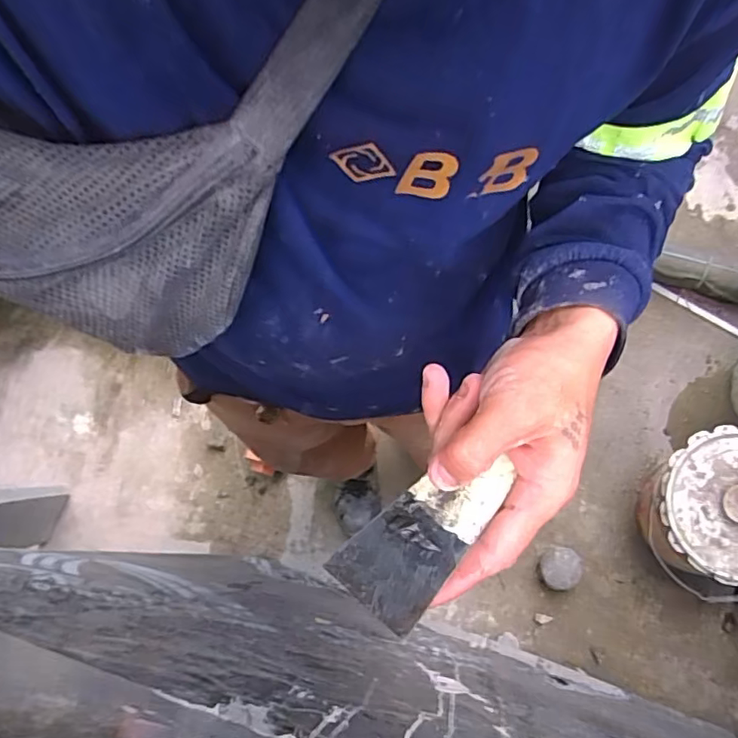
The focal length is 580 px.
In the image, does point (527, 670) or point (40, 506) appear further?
point (40, 506)

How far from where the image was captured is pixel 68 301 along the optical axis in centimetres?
33.1

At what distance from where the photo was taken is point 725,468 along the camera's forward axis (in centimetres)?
104.1

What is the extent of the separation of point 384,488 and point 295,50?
45.33 inches

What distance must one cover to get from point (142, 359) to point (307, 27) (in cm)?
142.0

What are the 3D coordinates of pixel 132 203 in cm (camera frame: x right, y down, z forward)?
(-9.4, -6.5, 26.7)

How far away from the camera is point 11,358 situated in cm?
157.1

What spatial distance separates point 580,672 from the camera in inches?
42.30

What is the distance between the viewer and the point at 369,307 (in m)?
0.394

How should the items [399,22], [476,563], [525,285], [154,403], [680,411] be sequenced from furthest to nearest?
1. [154,403]
2. [680,411]
3. [525,285]
4. [476,563]
5. [399,22]

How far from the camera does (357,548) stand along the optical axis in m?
0.277

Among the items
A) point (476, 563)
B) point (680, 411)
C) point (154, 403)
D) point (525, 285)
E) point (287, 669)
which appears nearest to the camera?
point (476, 563)

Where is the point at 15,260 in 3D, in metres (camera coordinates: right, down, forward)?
(-0.153, -0.044, 0.290)

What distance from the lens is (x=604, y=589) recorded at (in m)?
1.177

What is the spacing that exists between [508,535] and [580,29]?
0.668 feet

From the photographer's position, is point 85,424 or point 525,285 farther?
point 85,424

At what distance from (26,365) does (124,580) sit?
106.4 centimetres

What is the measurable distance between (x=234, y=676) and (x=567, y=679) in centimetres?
84.1

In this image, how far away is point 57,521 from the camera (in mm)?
1404

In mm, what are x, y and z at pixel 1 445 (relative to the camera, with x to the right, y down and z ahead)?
(-867, 203, 1512)

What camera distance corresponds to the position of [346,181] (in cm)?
28.6

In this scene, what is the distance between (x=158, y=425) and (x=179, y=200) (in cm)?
128.9

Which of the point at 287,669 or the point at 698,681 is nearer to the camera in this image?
the point at 287,669
